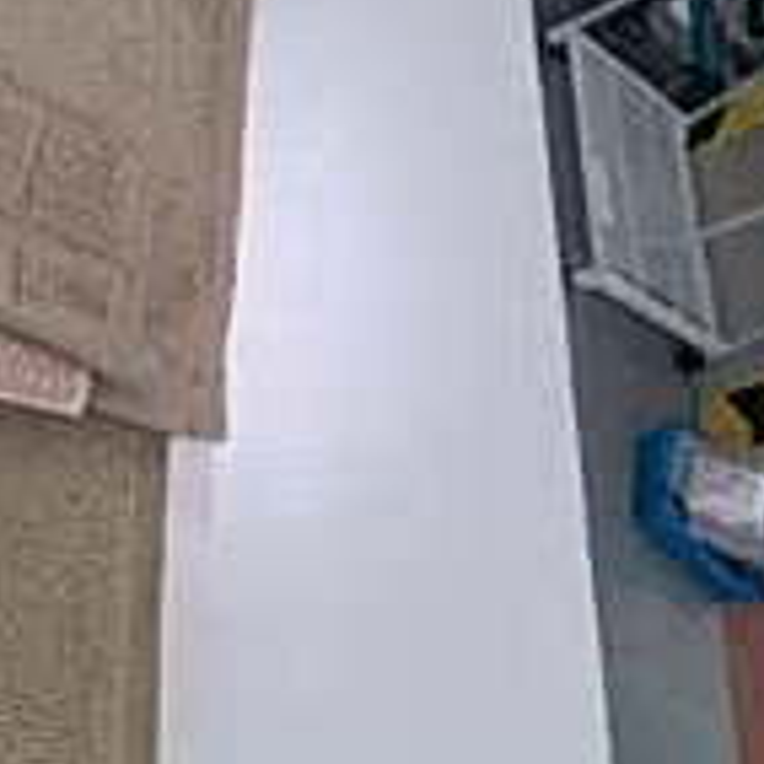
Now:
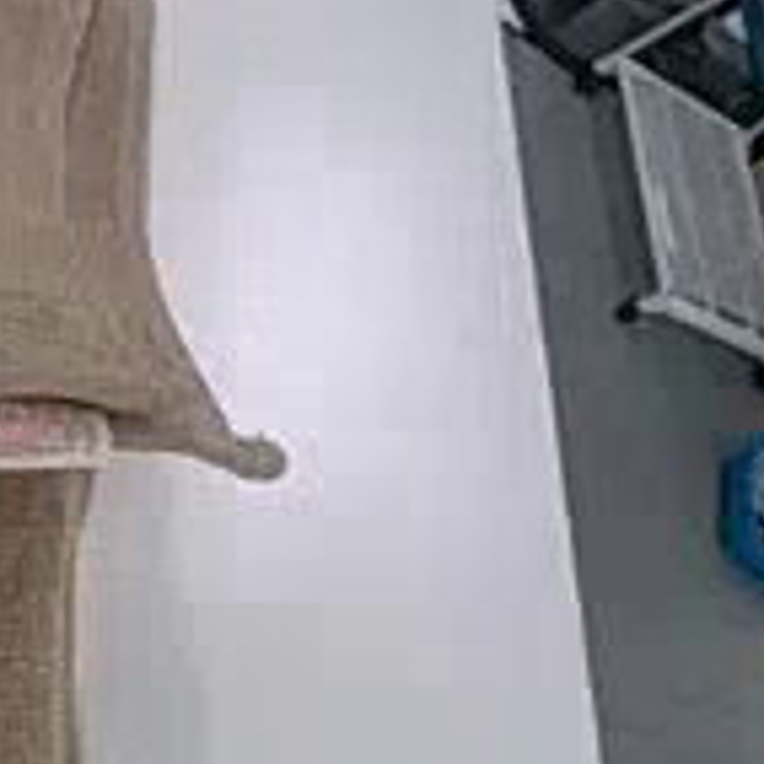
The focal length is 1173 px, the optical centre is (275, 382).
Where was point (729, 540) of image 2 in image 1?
[645, 517]
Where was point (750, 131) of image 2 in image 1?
[690, 116]
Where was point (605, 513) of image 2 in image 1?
hidden
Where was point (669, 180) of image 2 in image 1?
[610, 156]
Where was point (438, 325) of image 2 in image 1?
[458, 219]
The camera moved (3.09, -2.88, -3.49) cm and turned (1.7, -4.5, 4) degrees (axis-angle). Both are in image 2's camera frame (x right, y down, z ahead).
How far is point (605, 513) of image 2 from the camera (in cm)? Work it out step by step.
Same point in image 1: hidden, so can't triangulate
Depth by eye ≈ 178.9 cm
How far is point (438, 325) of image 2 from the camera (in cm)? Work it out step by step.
Same point in image 1: (458, 219)
Lens distortion: small
Corrected for the turn = (458, 219) rotated by (-1.7, 4.5, -4) degrees = (542, 236)
Shift in x = 542 - 438 = 104 px
Pixels from centre = 542 - 275 = 267 px
Depth = (focal length × move right - pixels from centre × move ahead) / shift = (1173 × 3.09 - 267 × (-3.49)) / 104 = (3624.57 - (-931.83)) / 104 = 4556.4 / 104 = 43.8 cm
